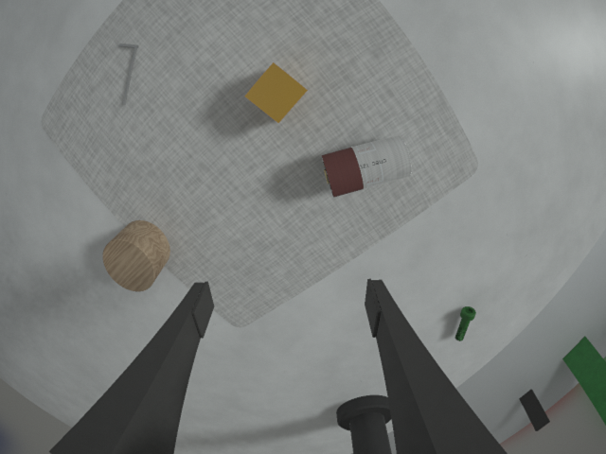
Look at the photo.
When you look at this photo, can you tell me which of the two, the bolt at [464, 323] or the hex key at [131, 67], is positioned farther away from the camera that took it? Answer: The bolt
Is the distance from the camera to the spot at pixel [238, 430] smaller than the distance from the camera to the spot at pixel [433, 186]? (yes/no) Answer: No
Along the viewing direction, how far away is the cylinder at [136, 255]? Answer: Around 8.7 inches
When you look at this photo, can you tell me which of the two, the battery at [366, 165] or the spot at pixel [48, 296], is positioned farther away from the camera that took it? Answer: The spot at pixel [48, 296]
